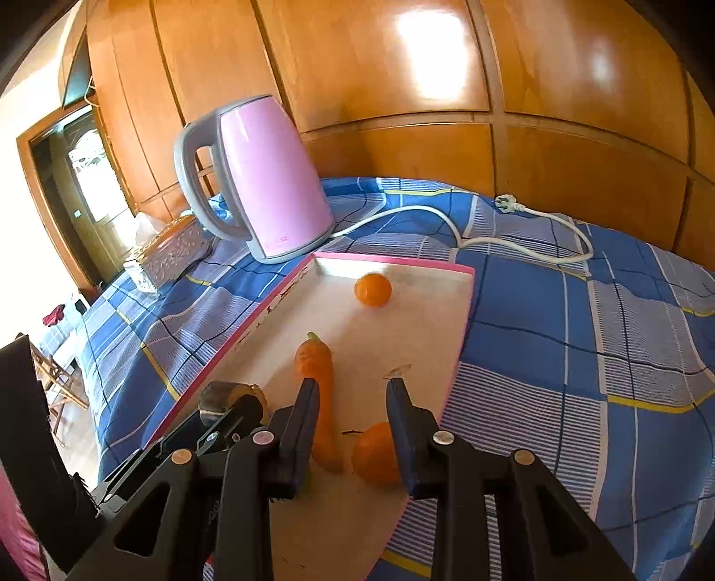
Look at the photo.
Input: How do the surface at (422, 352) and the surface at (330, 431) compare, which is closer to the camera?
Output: The surface at (330, 431), by the look of it.
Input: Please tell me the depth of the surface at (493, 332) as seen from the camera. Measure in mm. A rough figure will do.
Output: That's 216 mm.
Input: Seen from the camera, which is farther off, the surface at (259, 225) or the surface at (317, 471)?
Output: The farther one is the surface at (259, 225).
